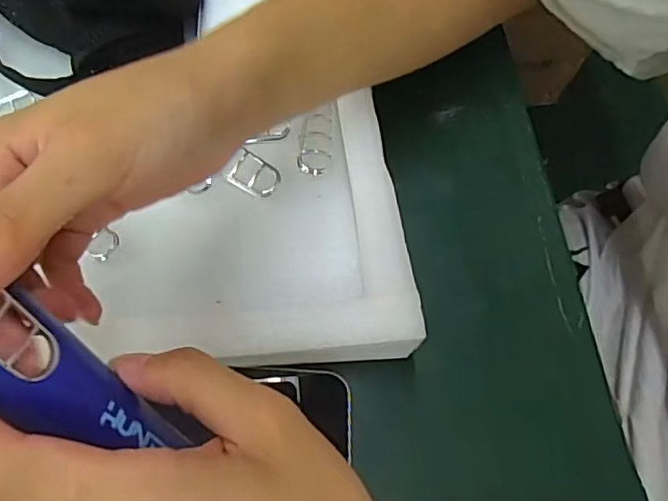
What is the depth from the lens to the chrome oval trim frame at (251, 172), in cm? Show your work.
Edges: (233, 161), (274, 192)
Real size across the view: about 3.0 cm
Size in the image = sqrt((274 - 233)^2 + (192 - 161)^2) = 51 px
Focal length: about 600 px
Depth = focal length * real size / size in the image = 600 * 3.0 / 51 = 35.3 cm
